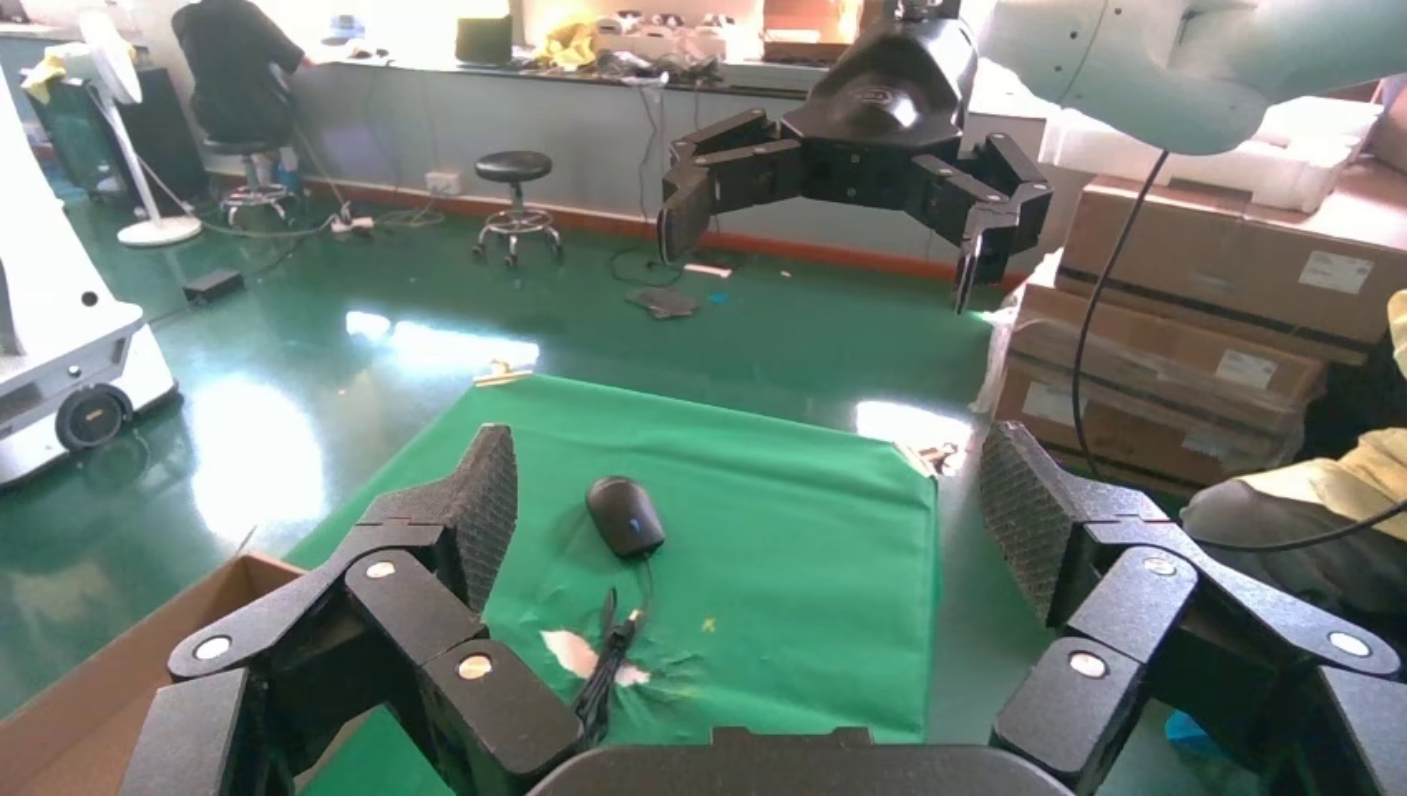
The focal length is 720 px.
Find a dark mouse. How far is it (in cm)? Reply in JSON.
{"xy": [618, 498], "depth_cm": 72.1}
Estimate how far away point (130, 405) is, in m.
2.037
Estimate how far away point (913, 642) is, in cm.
63.7
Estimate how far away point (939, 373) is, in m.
2.494
